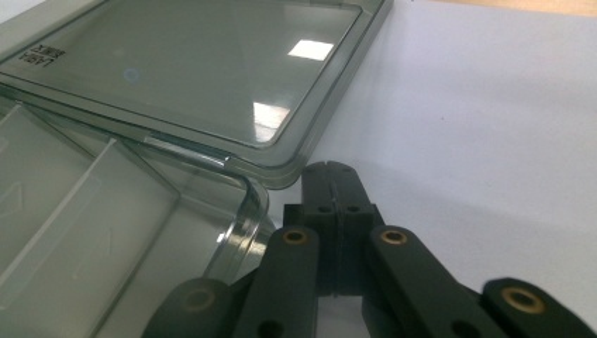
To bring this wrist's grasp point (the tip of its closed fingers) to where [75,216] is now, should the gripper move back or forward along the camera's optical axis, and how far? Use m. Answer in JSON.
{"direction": "back", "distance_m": 0.026}

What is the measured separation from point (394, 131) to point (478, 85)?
0.042 meters

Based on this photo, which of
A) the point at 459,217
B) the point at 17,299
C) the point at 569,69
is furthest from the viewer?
the point at 569,69

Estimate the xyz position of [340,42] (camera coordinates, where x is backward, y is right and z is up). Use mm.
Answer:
(-149, 20, 61)

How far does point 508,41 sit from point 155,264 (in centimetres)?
17.6

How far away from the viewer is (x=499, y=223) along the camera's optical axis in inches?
3.95

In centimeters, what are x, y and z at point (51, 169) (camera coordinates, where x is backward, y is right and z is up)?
(-12.0, -9.7, 0.0)

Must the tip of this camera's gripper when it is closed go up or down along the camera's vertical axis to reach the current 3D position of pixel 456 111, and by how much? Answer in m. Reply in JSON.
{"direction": "up", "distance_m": 0.030}

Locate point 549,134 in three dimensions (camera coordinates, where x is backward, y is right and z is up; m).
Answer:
(-0.112, 0.093, 0.013)

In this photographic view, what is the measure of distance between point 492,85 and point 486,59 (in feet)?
0.048

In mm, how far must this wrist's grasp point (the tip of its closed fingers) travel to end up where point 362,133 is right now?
31

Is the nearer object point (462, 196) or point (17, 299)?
point (17, 299)

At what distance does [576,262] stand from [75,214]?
148 millimetres

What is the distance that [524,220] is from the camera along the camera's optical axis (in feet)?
0.327

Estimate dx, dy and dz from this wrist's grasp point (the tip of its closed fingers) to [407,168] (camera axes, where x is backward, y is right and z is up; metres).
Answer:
(-0.003, 0.032, 0.007)

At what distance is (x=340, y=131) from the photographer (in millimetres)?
128

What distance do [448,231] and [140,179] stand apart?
10.4cm

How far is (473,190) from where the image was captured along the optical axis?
0.107 metres

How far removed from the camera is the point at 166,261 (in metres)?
0.114

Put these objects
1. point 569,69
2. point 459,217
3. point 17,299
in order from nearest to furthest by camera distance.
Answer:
point 17,299, point 459,217, point 569,69

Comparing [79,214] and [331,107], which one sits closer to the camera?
[79,214]

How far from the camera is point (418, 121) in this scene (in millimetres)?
124

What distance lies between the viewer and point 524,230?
9.8cm

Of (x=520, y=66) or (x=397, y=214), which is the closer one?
(x=397, y=214)

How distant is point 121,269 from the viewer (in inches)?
4.17

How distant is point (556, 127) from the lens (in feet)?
0.371

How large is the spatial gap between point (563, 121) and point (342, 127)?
0.082 meters
